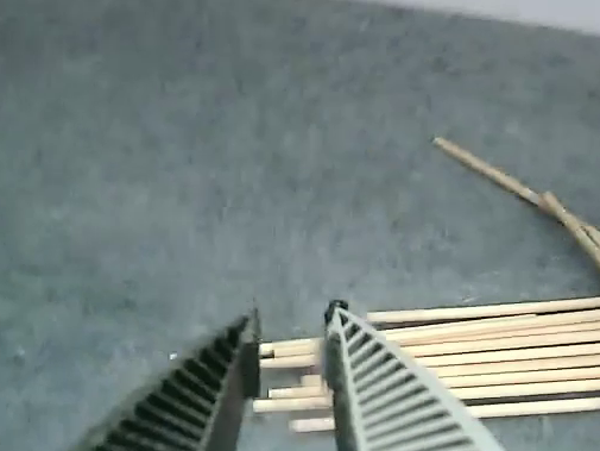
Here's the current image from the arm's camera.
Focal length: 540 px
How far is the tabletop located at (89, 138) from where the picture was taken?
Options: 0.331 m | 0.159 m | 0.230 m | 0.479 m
0.331 m
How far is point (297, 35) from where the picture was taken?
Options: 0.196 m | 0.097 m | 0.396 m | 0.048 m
0.396 m
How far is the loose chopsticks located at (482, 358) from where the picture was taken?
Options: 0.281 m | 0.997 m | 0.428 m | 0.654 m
0.281 m
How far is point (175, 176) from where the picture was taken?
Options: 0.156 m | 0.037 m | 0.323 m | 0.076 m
0.323 m
